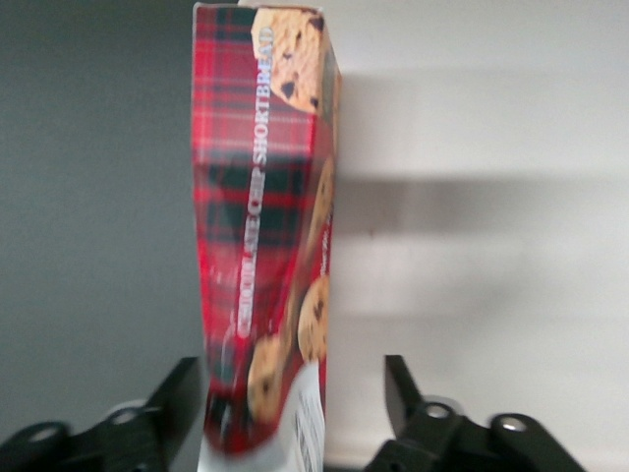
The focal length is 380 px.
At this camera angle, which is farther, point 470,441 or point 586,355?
point 586,355

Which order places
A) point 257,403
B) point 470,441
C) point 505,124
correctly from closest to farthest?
point 470,441, point 257,403, point 505,124

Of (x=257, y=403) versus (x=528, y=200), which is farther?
(x=528, y=200)

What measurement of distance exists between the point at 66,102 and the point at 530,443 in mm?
271

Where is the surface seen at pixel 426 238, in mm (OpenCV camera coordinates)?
(59, -1, 207)

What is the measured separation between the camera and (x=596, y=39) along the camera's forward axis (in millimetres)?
181

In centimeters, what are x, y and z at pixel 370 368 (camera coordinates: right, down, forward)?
(3.1, 7.5, 22.4)

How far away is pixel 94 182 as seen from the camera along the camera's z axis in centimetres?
22.8

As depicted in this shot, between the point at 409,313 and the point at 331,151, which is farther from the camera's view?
the point at 409,313

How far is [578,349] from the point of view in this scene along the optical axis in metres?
0.206

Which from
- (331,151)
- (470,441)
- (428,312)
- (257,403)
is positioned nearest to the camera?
(470,441)

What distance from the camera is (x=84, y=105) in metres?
0.221

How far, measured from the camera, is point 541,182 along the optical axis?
19.4cm

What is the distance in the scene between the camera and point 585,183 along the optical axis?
0.191m

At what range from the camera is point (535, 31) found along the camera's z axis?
0.601 feet

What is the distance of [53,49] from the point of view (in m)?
0.217

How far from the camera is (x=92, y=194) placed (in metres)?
0.230

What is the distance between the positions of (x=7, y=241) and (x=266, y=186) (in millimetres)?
225

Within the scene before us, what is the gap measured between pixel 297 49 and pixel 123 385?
0.242 m

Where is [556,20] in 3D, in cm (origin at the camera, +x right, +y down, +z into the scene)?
(11.4, -10.6, 18.1)

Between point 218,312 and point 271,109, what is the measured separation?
63 mm

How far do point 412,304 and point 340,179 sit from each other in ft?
0.264

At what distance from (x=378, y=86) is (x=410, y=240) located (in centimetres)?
8.3
